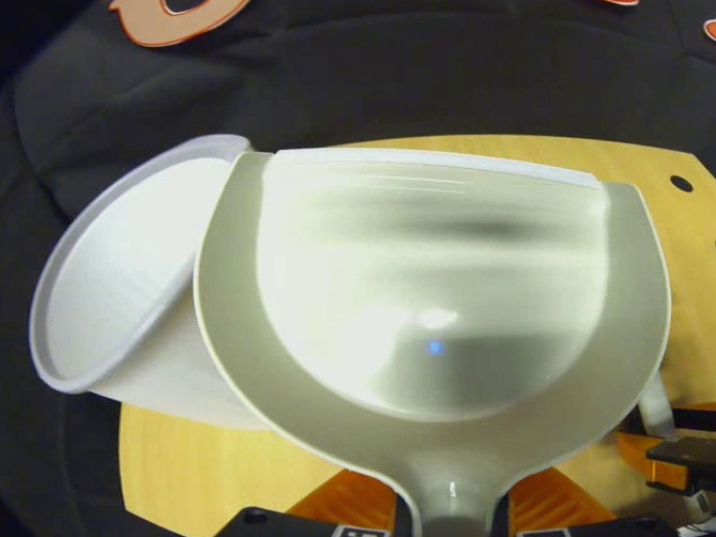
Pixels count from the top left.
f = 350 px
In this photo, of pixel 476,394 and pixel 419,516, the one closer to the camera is pixel 419,516.
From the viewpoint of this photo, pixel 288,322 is 0.15 m away.
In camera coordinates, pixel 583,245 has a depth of 0.13 m.
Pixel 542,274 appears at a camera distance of 0.14 m.
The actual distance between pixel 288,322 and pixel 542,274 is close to 0.12 m.
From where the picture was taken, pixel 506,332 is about 0.13 m away.
